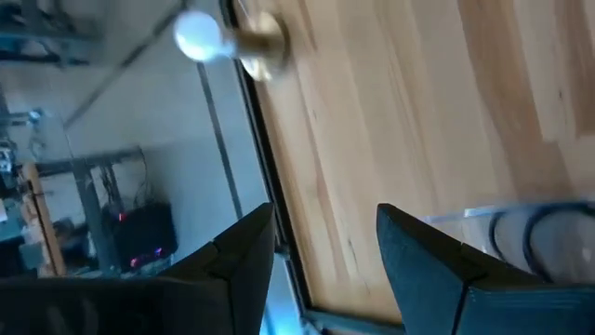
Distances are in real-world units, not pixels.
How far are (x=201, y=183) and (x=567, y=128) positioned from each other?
224.2cm

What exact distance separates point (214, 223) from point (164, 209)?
0.679 m

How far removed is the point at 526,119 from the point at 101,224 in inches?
109.76

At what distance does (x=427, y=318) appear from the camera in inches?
2.84

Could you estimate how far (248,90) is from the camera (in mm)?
508

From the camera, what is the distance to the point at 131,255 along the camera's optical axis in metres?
2.462

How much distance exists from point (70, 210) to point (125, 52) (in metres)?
1.435

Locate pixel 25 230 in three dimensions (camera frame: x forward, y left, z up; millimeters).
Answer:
(2221, 2043, -447)

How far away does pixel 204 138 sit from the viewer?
214.7 centimetres

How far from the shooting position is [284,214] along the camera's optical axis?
52.4 cm

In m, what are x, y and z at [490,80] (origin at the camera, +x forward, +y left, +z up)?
(0.305, -0.195, 0.092)

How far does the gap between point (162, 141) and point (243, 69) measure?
7.541ft

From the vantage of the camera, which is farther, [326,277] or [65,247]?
[65,247]

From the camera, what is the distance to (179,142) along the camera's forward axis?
2.370 meters

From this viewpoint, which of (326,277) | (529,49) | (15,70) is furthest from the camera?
(15,70)

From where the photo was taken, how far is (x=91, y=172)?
260.9 centimetres

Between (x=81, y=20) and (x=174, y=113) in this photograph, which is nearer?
(x=174, y=113)

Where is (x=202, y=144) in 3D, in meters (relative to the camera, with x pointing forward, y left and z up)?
(2.178, 0.705, 0.185)

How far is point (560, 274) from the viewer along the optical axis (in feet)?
0.978

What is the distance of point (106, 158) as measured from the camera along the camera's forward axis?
2797 mm

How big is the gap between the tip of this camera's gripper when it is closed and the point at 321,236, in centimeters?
39.2

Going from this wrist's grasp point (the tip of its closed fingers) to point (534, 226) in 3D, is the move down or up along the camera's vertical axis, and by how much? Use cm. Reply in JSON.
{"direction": "down", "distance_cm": 3.8}

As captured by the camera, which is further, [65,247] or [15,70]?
[15,70]

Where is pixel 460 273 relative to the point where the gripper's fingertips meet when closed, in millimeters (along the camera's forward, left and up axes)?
(-49, -23, -2)

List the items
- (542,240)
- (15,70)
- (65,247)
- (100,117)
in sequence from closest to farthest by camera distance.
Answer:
(542,240) < (65,247) < (100,117) < (15,70)

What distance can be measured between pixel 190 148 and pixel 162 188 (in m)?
0.659

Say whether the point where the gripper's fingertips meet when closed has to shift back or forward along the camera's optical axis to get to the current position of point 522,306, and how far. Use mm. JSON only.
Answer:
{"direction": "back", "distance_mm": 64}
